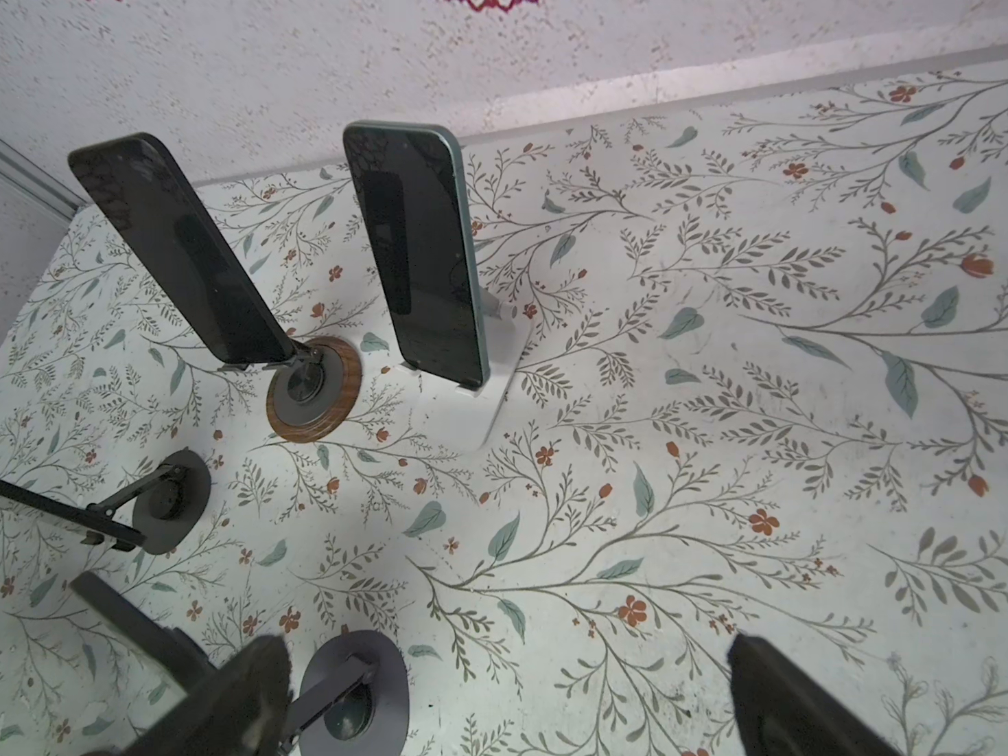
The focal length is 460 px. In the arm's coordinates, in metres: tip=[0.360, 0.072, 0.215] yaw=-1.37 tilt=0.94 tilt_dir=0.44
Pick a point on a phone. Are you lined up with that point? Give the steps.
Phone: at (403, 158)
Spot straight below the gripper: (613, 640)
Error right in the image ≈ -0.064 m
Error up in the image ≈ 0.202 m
Image right, in the arm's axes = (cos(yaw), sin(yaw)) = (cos(-1.37), sin(-1.37)) = (0.199, -0.980)
Image up, in the arm's axes = (-sin(yaw), cos(yaw)) = (0.980, 0.199)
Move = error right × image right + error up × image up = -0.064 × (0.199, -0.980) + 0.202 × (0.980, 0.199) = (0.185, 0.103) m
Goal = tip + move = (0.360, 0.072) + (0.185, 0.103) = (0.545, 0.175) m
Length of the move = √(0.185² + 0.103²) = 0.212 m
Lined up (within 0.02 m)? 0.212 ≥ 0.02, so no
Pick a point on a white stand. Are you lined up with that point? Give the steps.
White stand: at (454, 413)
Spot straight below the gripper: (613, 640)
Error right in the image ≈ -0.103 m
Error up in the image ≈ 0.144 m
Image right, in the arm's axes = (cos(yaw), sin(yaw)) = (cos(-1.37), sin(-1.37)) = (0.199, -0.980)
Image up, in the arm's axes = (-sin(yaw), cos(yaw)) = (0.980, 0.199)
Move = error right × image right + error up × image up = -0.103 × (0.199, -0.980) + 0.144 × (0.980, 0.199) = (0.121, 0.130) m
Goal = tip + move = (0.360, 0.072) + (0.121, 0.130) = (0.481, 0.202) m
Length of the move = √(0.121² + 0.130²) = 0.178 m
Lined up (within 0.02 m)? 0.178 ≥ 0.02, so no
